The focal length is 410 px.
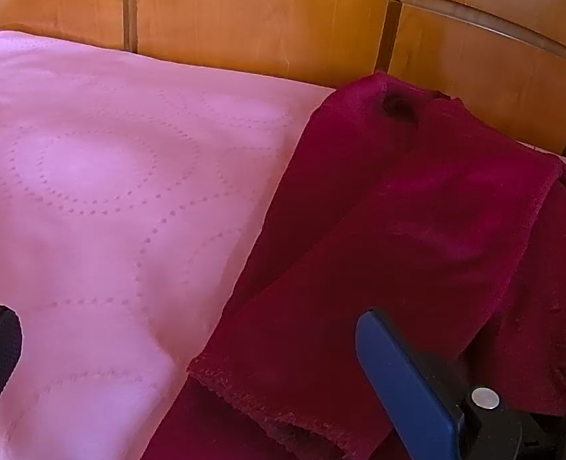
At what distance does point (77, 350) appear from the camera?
18.4 centimetres

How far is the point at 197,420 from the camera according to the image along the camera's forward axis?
0.554 ft

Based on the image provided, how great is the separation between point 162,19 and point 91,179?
0.355 metres

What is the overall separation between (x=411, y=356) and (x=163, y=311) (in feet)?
0.506

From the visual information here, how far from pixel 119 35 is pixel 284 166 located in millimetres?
395

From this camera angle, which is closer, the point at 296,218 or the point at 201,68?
the point at 296,218

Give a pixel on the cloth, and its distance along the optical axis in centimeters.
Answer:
(425, 233), 23.1 centimeters

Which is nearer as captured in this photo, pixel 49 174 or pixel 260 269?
pixel 260 269

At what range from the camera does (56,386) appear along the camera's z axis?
6.53 inches

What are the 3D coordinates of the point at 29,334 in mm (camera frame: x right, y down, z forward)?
(-127, 57, 182)

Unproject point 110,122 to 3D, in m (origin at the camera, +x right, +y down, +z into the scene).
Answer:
(-0.159, -0.100, 0.355)

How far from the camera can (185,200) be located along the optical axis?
288 millimetres

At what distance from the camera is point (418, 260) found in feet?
0.706

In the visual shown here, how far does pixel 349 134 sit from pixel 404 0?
0.259m

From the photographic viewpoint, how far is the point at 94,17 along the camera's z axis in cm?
52.4

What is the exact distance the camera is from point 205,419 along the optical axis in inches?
6.69

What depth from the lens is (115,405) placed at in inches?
6.58
